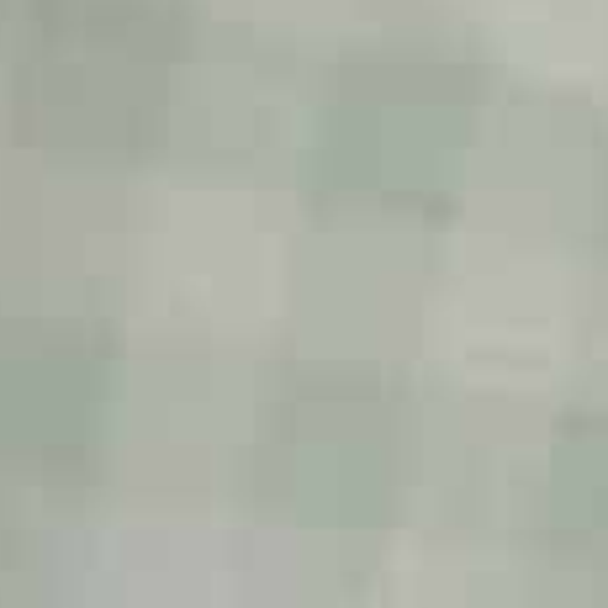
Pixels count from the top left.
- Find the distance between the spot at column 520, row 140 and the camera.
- 334 millimetres
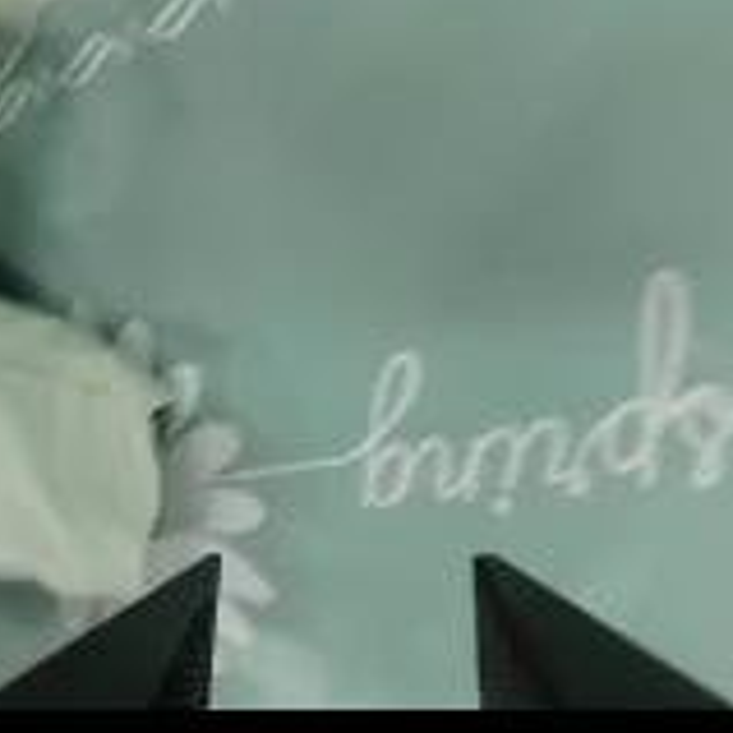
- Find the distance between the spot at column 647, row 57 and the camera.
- 203 millimetres
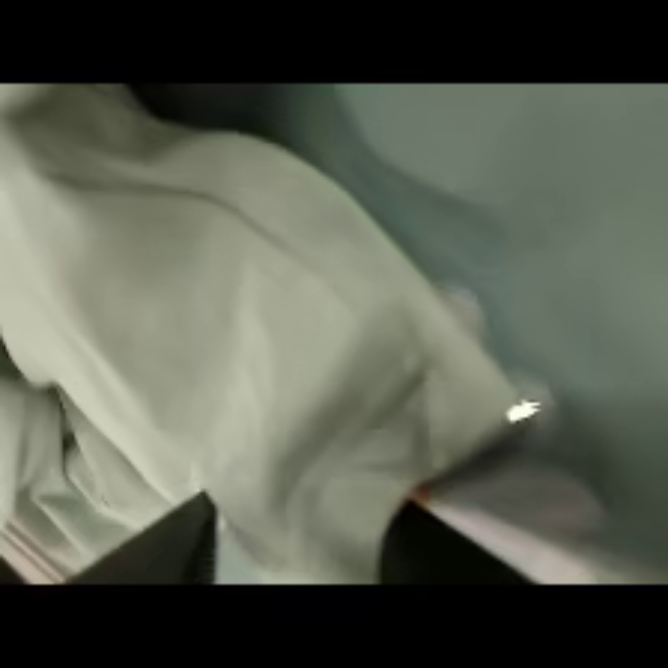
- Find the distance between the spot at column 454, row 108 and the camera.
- 110 millimetres
